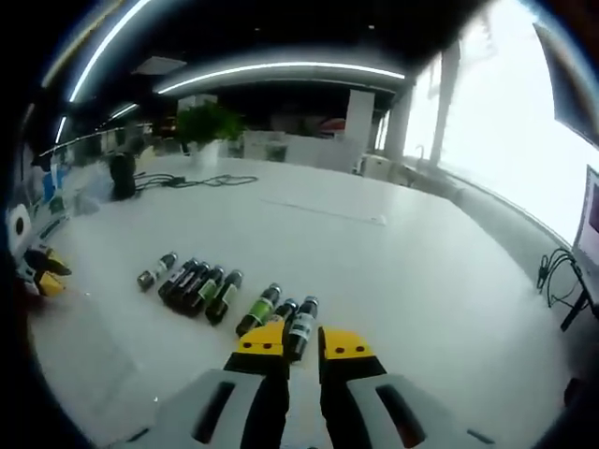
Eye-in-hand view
Can you see whether the smooth white bench at pixel (402,271) or the bottles at pixel (225,295) is farther from the camera? the smooth white bench
How far is pixel (259,233) from where the picture was taken, in inches? 12.9 inches
How do pixel (421,108) and pixel (358,297) compare, which is closer to the camera? pixel (358,297)
Of pixel (475,186) and pixel (351,262), which has the smaller depth? pixel (351,262)
I want the one farther from the camera, pixel (392,261) or pixel (343,93). pixel (343,93)
